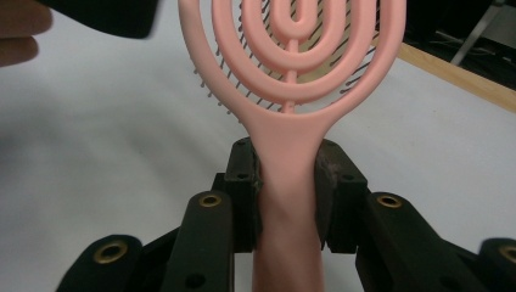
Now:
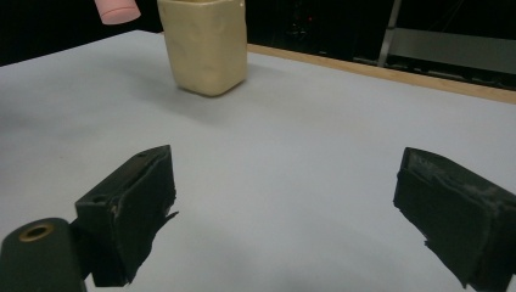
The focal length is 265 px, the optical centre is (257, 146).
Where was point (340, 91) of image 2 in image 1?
[458, 124]
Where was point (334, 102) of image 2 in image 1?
[450, 141]
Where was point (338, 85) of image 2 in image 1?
[456, 114]
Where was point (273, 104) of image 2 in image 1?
[375, 126]
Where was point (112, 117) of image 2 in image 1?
[190, 103]
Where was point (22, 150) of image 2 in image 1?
[98, 131]
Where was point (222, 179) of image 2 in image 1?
hidden
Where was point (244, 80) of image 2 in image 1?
hidden
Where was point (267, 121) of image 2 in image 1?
[368, 152]
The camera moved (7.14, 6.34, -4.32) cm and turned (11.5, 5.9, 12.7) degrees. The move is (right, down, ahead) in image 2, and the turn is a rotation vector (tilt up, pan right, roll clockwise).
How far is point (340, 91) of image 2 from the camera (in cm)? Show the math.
Match in image 1: (458, 124)
Lens distortion: small
Corrected for the turn = (458, 124) rotated by (-11.5, -5.9, -12.7) degrees = (413, 139)
Disparity in x = 413 - 340 = 73 px
Pixels from centre = 413 - 257 = 156 px
Depth = (focal length × move right - pixels from centre × move ahead) / disparity = (265 × 7.14 - 156 × (-4.32)) / 73 = (1892.1 - (-673.92)) / 73 = 2566.02 / 73 = 35.2 cm
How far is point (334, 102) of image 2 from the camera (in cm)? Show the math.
Match in image 1: (450, 141)
Lens distortion: small
Corrected for the turn = (450, 141) rotated by (-11.5, -5.9, -12.7) degrees = (412, 156)
Disparity in x = 412 - 334 = 78 px
Pixels from centre = 412 - 257 = 155 px
Depth = (focal length × move right - pixels from centre × move ahead) / disparity = (265 × 7.14 - 155 × (-4.32)) / 78 = (1892.1 - (-669.6)) / 78 = 2561.7 / 78 = 32.8 cm
